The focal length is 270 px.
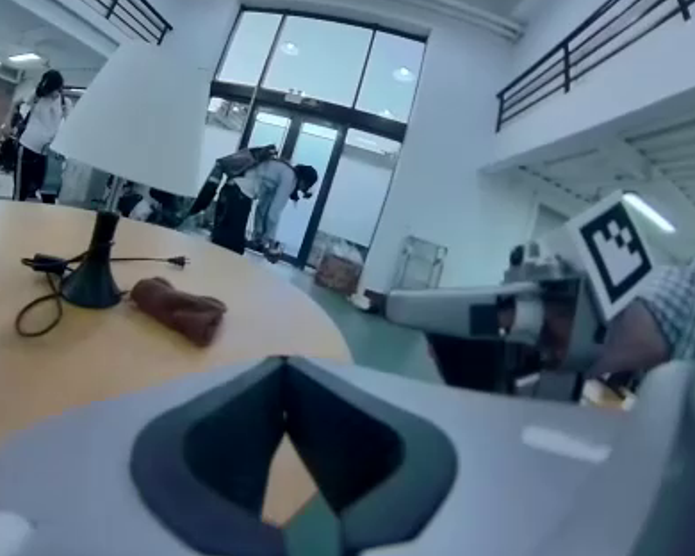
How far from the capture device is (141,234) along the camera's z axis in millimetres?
592

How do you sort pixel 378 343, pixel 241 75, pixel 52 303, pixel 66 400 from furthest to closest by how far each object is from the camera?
pixel 241 75 → pixel 378 343 → pixel 52 303 → pixel 66 400

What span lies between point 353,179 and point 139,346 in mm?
3891

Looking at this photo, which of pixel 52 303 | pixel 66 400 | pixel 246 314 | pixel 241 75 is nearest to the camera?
pixel 66 400

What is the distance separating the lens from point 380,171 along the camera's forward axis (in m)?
3.797

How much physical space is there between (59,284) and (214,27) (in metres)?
5.044

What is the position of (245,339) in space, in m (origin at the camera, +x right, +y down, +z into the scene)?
(-0.145, 0.094, 0.374)

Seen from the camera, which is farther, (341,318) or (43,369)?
(341,318)

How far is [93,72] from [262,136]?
10.314 ft

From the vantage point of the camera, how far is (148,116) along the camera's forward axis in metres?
0.214

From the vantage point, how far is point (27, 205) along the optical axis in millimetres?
377

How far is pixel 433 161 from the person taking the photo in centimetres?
351.2

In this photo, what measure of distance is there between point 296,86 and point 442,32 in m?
2.404

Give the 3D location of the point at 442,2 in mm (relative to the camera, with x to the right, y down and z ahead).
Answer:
(1660, -3688, 2648)

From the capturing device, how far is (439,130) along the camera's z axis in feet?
11.177

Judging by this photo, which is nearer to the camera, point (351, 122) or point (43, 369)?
point (43, 369)

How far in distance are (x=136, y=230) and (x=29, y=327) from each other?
1.799ft

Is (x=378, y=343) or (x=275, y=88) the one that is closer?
(x=378, y=343)

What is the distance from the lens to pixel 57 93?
3.128 ft

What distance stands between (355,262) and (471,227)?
1682mm

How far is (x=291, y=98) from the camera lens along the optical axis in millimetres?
3479

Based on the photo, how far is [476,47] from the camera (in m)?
3.077

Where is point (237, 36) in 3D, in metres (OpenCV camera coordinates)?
(-1.623, -4.083, 3.124)
